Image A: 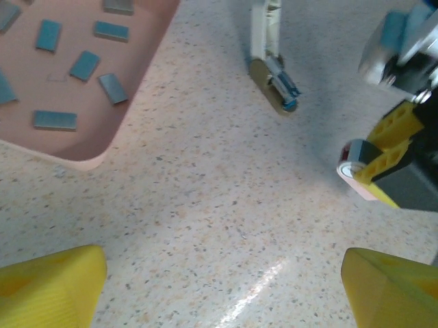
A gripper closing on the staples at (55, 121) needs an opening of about 13 millimetres.
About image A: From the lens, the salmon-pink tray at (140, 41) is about 239 millimetres away.
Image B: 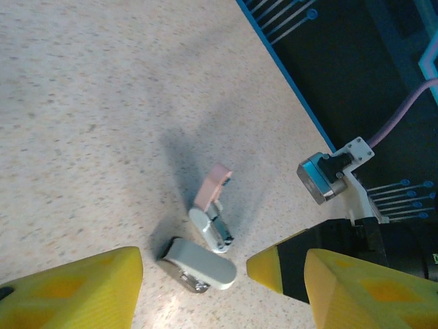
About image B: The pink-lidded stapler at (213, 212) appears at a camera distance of 288 millimetres.
